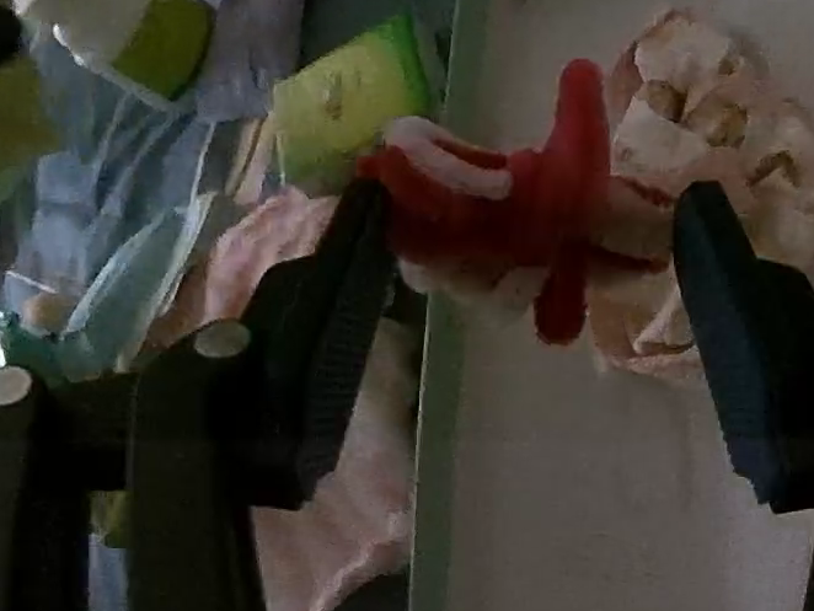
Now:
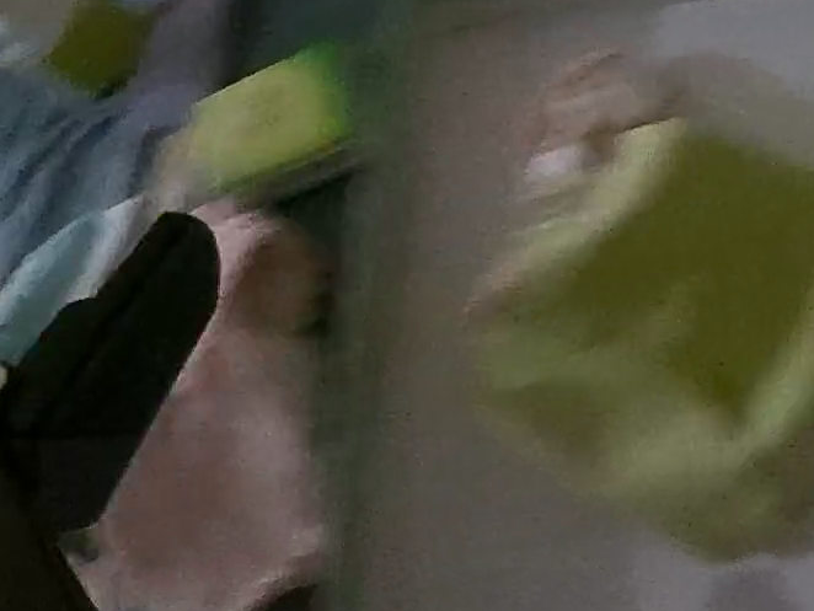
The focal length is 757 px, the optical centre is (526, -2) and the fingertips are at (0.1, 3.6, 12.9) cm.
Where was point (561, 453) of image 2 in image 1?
[652, 414]
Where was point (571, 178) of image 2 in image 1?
[653, 133]
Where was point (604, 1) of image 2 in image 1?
out of view
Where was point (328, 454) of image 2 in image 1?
[413, 435]
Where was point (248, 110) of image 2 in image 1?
[323, 92]
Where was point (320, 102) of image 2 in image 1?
[395, 78]
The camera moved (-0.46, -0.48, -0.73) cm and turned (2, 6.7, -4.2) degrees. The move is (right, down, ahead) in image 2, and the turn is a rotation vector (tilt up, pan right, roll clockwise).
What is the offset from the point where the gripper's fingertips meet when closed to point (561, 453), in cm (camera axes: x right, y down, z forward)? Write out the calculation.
Match in image 1: (652, 414)
Lens distortion: too large to triangulate
Depth by eye: about 16.5 cm
Right of the camera: about 0.9 cm
Down from the camera: about 11.4 cm
Offset = (right, down, depth) - fingertips = (0.9, 11.4, 16.5) - (0.1, 3.6, 12.9) = (0.8, 7.8, 3.6) cm
Between the fingers? no
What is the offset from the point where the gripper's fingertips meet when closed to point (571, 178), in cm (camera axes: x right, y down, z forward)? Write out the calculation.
Match in image 1: (653, 133)
Lens distortion: too large to triangulate
Depth by eye: about 19.7 cm
Right of the camera = (x - centre x) * depth / focal length = (571 - 526) * 19.7 / 757 = 1.2 cm
Down from the camera = (y - centre y) * depth / focal length = (178 - (-2)) * 19.7 / 757 = 4.7 cm
Offset = (right, down, depth) - fingertips = (1.2, 4.7, 19.7) - (0.1, 3.6, 12.9) = (1.1, 1.1, 6.8) cm
Between the fingers? no
